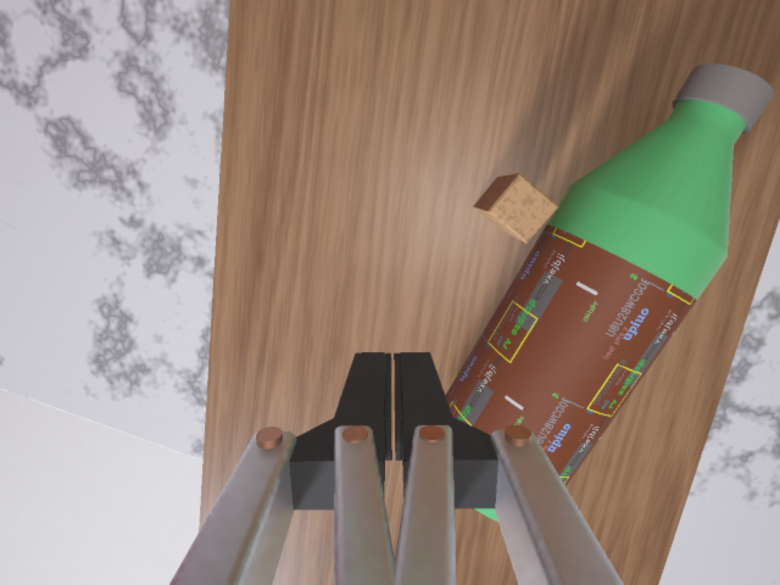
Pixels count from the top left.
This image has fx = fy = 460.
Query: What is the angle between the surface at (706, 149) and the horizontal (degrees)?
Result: 28°
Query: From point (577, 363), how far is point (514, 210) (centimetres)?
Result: 6.3 centimetres
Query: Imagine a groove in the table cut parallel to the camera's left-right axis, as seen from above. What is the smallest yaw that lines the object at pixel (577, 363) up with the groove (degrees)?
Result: 63°
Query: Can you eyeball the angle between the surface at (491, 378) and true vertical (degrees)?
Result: 37°
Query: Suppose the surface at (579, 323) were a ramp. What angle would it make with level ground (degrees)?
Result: 22°
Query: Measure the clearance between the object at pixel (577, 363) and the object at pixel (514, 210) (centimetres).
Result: 0.6 centimetres
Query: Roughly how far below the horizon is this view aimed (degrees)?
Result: 77°
